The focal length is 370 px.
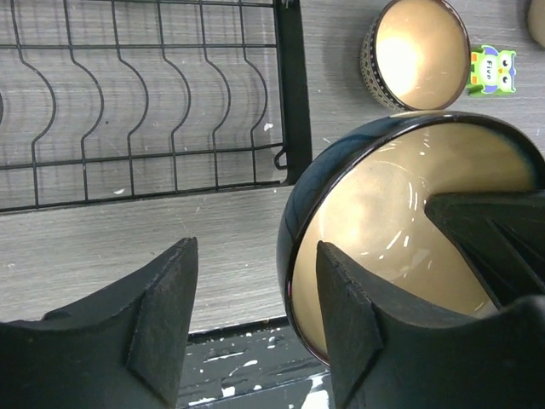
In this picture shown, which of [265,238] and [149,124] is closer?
[149,124]

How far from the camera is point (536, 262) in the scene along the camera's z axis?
0.513 ft

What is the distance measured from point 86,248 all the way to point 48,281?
40mm

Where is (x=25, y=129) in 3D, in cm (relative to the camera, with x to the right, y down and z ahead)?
(-20.0, -6.1, 29.1)

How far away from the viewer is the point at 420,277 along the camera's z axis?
20.5cm

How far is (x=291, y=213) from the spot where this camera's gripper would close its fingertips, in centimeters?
2.1

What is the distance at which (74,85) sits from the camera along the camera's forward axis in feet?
0.989

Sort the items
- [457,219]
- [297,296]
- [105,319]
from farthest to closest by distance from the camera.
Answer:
[457,219]
[297,296]
[105,319]

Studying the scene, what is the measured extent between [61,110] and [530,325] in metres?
0.342

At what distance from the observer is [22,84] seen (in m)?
0.289

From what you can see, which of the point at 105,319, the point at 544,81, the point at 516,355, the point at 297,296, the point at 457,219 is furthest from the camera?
the point at 544,81

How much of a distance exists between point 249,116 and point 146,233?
0.475ft

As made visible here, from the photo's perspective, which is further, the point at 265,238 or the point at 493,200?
the point at 265,238

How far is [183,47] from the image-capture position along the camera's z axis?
0.328 metres

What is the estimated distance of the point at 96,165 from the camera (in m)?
0.310

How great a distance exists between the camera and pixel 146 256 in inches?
12.89

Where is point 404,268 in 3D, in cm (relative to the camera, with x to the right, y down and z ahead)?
(7.4, 3.6, 20.7)

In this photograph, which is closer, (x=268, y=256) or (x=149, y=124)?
(x=149, y=124)

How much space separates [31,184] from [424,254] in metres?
0.299

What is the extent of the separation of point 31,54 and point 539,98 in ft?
1.881

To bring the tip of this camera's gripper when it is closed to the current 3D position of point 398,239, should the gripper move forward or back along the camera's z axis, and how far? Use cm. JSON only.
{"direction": "forward", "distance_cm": 5.8}

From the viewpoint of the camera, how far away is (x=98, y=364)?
6.0cm

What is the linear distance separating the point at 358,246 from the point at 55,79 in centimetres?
27.5

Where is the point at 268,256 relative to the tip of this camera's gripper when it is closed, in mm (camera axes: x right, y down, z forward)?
(3, 33, 217)

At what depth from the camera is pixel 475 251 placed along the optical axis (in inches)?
7.18

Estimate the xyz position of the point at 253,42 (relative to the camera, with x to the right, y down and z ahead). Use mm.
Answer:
(-18, -155, 351)

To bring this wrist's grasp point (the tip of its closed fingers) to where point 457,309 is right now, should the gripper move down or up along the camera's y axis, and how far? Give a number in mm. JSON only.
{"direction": "down", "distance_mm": 36}
